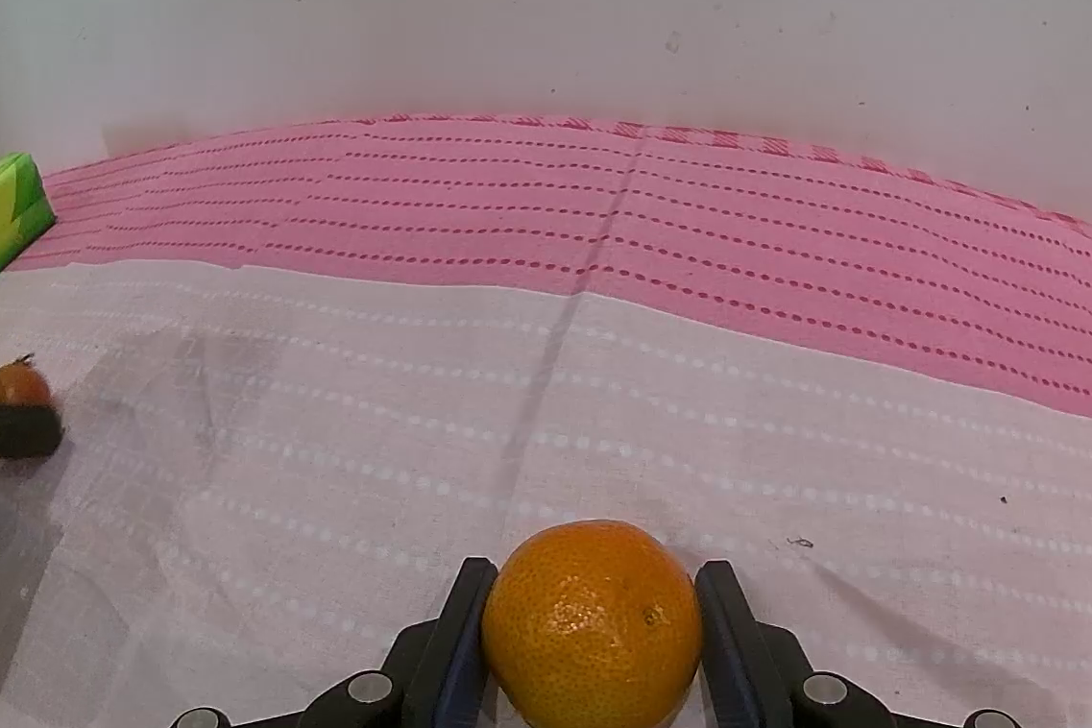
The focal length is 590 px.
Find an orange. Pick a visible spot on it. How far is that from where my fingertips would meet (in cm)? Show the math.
Where the fingertips would meet: pixel (598, 588), depth ≈ 12.9 cm
Orange: pixel (593, 623), depth ≈ 9.1 cm
Forward = object depth − fingertip depth = 9.1 − 12.9 = -3.8 cm
Right of the fingertips ≈ -0.1 cm
Down from the fingertips ≈ -0.5 cm
Straight-line distance = √(forward² + right² + down²) = √((-3.8)² + (-0.1)² + (-0.5)²) = 3.8 cm
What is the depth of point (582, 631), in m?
0.091
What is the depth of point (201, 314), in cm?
18.8
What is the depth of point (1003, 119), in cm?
22.3
